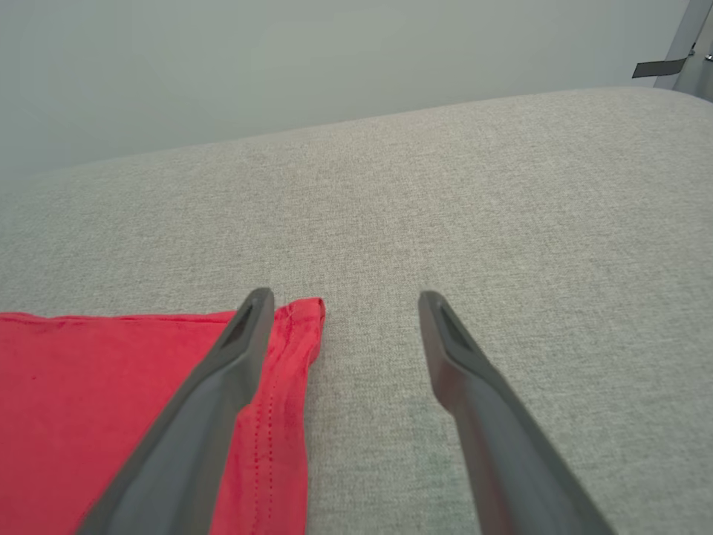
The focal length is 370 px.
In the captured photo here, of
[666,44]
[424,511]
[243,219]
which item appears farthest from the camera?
[666,44]

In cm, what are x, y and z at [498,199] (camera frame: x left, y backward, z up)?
(-8.5, -22.3, 4.1)

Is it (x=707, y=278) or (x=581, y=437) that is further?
(x=707, y=278)

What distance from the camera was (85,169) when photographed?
0.32m

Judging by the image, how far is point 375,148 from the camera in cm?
28.1

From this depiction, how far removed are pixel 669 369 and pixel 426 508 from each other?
110 millimetres

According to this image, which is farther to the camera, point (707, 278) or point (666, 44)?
point (666, 44)

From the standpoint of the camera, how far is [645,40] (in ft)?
1.55

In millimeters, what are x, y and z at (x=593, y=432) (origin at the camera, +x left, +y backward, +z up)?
(-85, -134, -59)

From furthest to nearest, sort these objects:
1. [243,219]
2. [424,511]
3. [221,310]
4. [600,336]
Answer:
[243,219], [221,310], [600,336], [424,511]

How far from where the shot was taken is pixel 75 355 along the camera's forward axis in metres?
0.17

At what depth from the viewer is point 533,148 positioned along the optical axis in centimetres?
25.9

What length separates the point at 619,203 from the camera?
21.3 cm

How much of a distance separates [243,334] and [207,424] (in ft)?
0.08

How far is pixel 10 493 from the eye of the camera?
0.426 feet

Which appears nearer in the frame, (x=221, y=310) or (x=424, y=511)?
(x=424, y=511)

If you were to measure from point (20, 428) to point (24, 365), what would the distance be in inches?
1.32

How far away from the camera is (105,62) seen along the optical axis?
1.515ft

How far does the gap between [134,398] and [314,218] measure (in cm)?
13.4

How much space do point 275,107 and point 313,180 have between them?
0.33m

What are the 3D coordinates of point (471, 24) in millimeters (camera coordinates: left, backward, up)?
(-143, -451, 300)

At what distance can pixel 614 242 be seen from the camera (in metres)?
0.19

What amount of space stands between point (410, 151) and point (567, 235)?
0.12m
